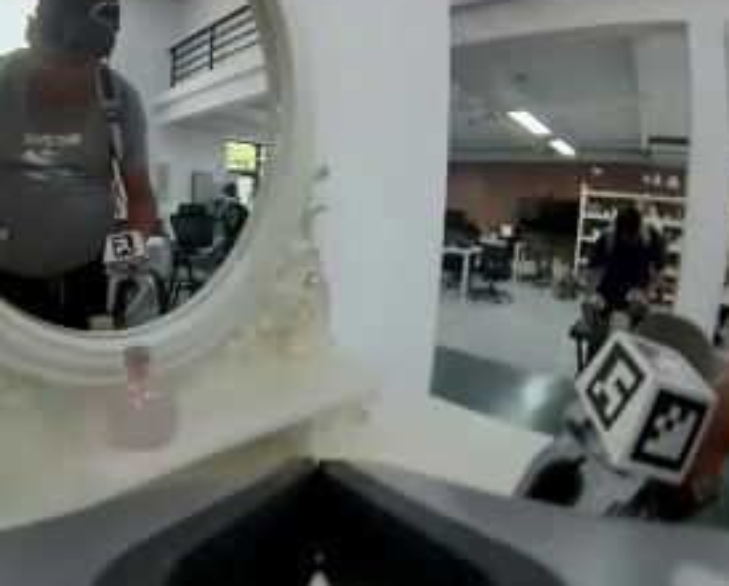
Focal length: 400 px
The distance between the camera and pixel (419, 230) comes out to 1.023 metres.
The distance from pixel (419, 230) to pixel (458, 73) is 3.696 metres.
The camera sees pixel (275, 438) at a depth of 0.561 metres.
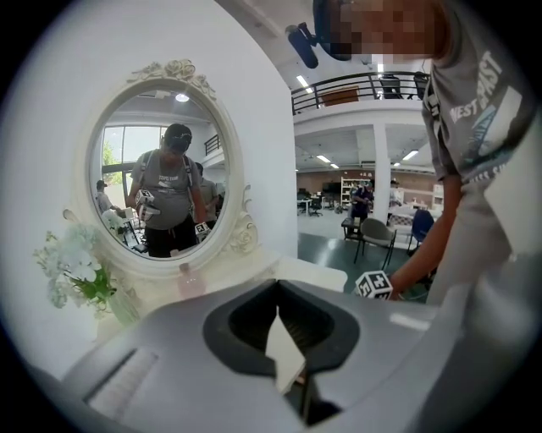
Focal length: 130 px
The distance between the camera and pixel (219, 216) comes out to 0.483 metres.
The distance from pixel (338, 281) to pixel (193, 278) is 0.563 metres.
The camera sees pixel (296, 277) at a depth of 0.540 metres.
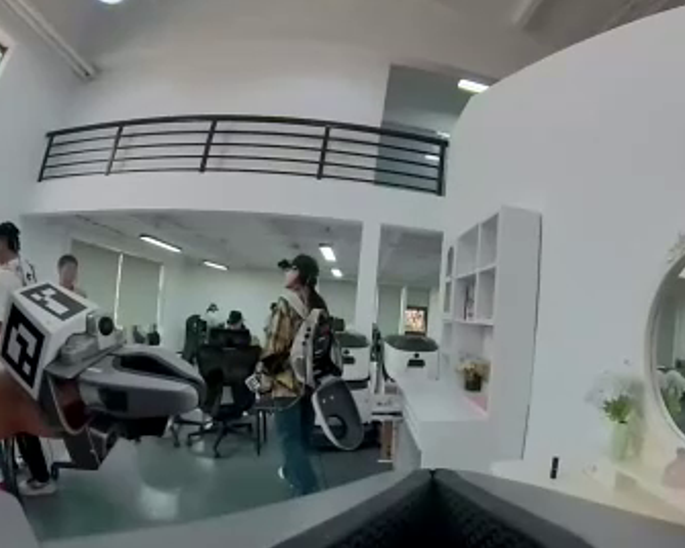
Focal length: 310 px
The distance between the camera and pixel (211, 430) comes out to 2.749 metres.
The distance from pixel (616, 309) to pixel (281, 129) is 4.313 metres.
The camera sees pixel (266, 463) at a depth of 2.289 metres.
